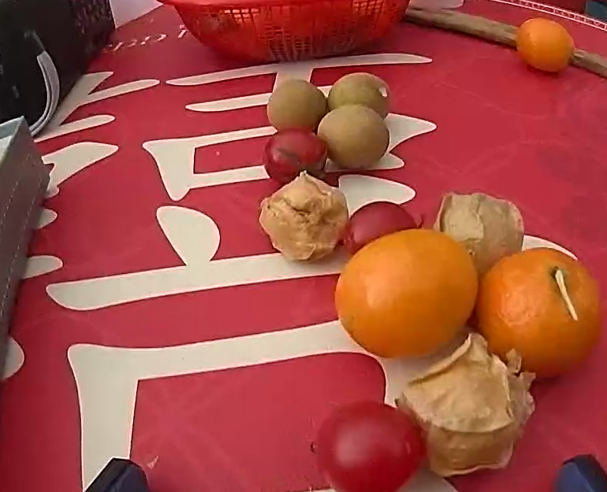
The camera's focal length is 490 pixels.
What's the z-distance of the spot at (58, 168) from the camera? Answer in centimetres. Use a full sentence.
The camera is separated from the spot at (58, 168) by 21.7 cm.
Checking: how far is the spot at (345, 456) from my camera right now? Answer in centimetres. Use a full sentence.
The spot at (345, 456) has a depth from the camera of 9.2 cm.
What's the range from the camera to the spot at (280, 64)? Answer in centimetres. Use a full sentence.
The z-distance from the camera to the spot at (280, 64) is 26.7 cm.
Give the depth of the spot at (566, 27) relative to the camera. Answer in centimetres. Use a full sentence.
Along the camera's viewing axis, the spot at (566, 27) is 32.3 cm out.
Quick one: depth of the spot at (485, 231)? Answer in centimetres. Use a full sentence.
From where the picture was taken, the spot at (485, 231) is about 12.8 cm away.
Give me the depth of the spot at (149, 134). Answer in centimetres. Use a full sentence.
In camera coordinates, the spot at (149, 134) has a depth of 22.6 cm.
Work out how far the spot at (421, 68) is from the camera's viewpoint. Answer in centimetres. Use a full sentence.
The spot at (421, 68) sits 25.4 cm from the camera.
